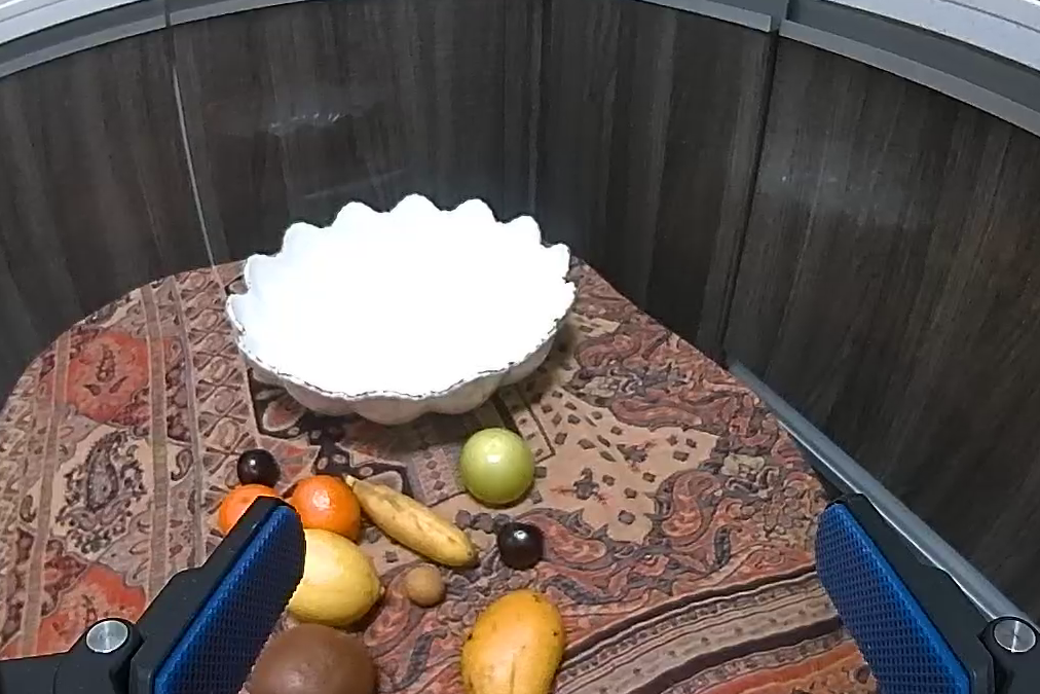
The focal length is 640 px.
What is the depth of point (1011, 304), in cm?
33.2
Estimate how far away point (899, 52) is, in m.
0.354
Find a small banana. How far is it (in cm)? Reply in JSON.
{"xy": [398, 515], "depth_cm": 35.4}
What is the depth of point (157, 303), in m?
0.558
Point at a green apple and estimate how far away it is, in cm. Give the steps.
Position in the image: (495, 464)
Edge pixels: (468, 438), (524, 494)
Span in the image = √((524 - 468)² + (494 - 438)²) = 79 px
Physical span ≈ 4.9 cm
Distance = focal length × physical span / span in the image = 640 × 4.9 / 79 = 39.7 cm
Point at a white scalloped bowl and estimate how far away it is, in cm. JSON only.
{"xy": [393, 316], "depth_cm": 55.2}
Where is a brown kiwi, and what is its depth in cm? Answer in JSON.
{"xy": [312, 678], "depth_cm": 24.6}
